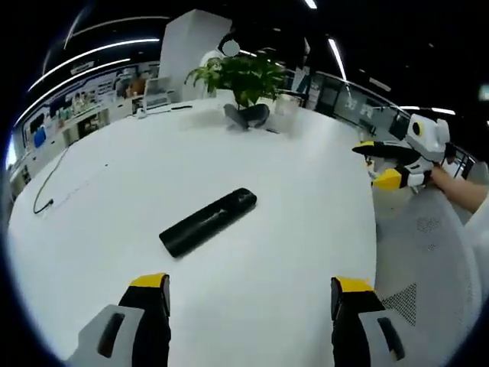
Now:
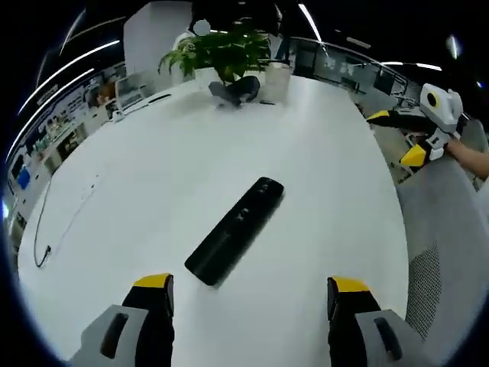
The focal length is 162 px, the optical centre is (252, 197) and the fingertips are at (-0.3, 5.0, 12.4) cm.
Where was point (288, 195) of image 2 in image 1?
[260, 206]
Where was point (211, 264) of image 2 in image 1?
[181, 243]
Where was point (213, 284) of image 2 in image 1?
[176, 256]
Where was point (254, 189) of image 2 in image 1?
[232, 196]
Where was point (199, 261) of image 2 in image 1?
[172, 237]
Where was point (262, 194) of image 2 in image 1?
[239, 202]
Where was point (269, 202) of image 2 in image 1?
[241, 207]
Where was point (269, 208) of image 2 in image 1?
[239, 212]
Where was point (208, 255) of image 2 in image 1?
[183, 236]
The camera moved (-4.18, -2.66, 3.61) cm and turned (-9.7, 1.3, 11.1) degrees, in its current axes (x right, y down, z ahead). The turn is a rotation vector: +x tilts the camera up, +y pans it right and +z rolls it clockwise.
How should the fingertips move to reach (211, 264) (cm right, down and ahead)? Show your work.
In image 1: (181, 243)
Lens distortion: small
Corrected for the turn = (181, 243) rotated by (9.7, -1.3, -11.1) degrees = (187, 228)
Parallax in y = 228 - 264 = -36 px
Pixels from centre = 228 - 197 = 31 px
Depth = (focal length * move down - pixels from centre * move ahead) / parallax = (162 * (-2.66) - 31 * 3.61) / (-36) = (-430.92 - 111.91) / (-36) = -542.83 / (-36) = 15.1 cm
Right of the camera ≈ -4.2 cm
Down from the camera ≈ 6.8 cm
From the fingertips = (right, down, depth) - fingertips = (-4.2, 6.8, 15.1) - (-0.3, 5.0, 12.4) = (-3.9, 1.8, 2.7) cm
Between the fingers? no
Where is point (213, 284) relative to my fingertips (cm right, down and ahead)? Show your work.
In image 1: (176, 256)
Lens distortion: significant, but it mostly cancels in the depth
Corrected for the turn = (176, 256) rotated by (9.7, -1.3, -11.1) degrees = (185, 240)
Parallax in y = 240 - 284 = -44 px
Pixels from centre = 240 - 197 = 43 px
Depth = (focal length * move down - pixels from centre * move ahead) / parallax = (162 * (-2.66) - 43 * 3.61) / (-44) = (-430.92 - 155.23) / (-44) = -586.15 / (-44) = 13.3 cm
Right of the camera ≈ -3.7 cm
Down from the camera ≈ 8.1 cm
From the fingertips = (right, down, depth) - fingertips = (-3.7, 8.1, 13.3) - (-0.3, 5.0, 12.4) = (-3.4, 3.1, 0.9) cm
Between the fingers? no
